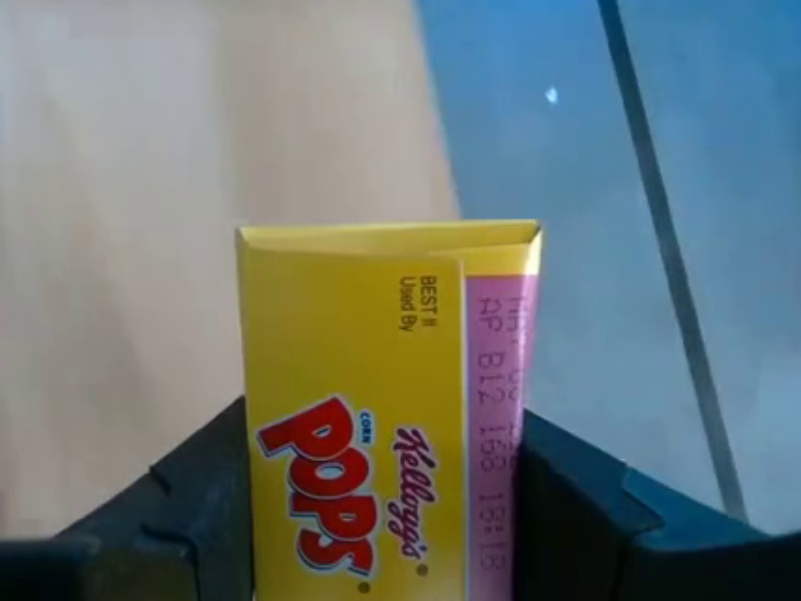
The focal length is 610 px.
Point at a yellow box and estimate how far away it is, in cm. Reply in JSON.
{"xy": [390, 306], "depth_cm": 8.0}
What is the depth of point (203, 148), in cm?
25.7
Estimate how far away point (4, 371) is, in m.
0.351
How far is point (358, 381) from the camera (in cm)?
8.1
